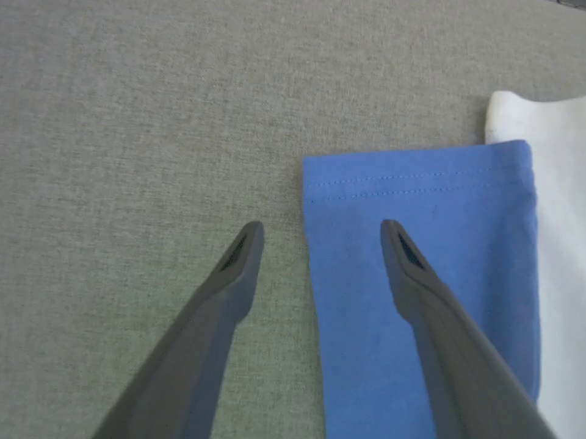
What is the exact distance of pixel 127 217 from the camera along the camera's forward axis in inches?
5.45

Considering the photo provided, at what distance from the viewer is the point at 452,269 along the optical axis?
0.14m

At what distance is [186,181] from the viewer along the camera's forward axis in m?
0.14

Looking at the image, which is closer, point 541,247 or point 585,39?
point 541,247

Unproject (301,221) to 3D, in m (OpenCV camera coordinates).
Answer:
(0.004, 0.000, 0.139)

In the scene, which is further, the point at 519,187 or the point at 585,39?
the point at 585,39

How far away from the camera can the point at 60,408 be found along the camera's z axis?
5.29 inches

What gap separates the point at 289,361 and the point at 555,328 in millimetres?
121

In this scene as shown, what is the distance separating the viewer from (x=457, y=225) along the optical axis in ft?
0.45

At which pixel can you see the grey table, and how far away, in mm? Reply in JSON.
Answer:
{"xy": [73, 152], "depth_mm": 140}

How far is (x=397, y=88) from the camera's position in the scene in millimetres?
145

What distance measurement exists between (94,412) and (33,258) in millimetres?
74

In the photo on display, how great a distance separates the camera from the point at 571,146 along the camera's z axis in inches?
5.26

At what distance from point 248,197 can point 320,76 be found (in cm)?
6.9

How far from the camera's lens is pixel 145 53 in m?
0.14

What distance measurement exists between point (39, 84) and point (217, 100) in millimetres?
85

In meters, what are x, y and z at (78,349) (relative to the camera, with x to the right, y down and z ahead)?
(-0.094, 0.057, 0.135)
